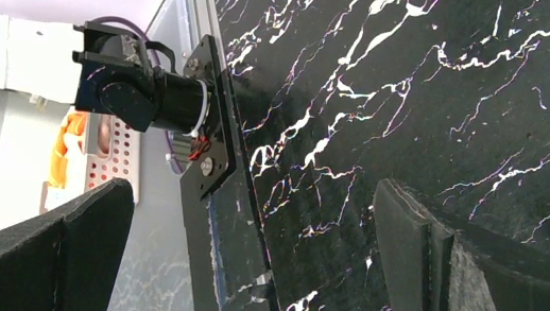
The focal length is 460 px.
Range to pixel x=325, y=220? 33.0 centimeters
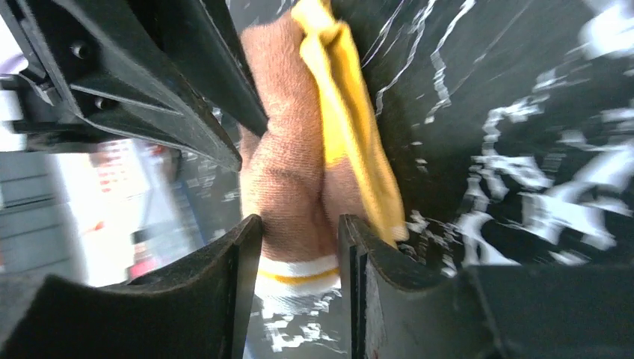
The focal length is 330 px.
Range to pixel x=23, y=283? 3.3 centimeters
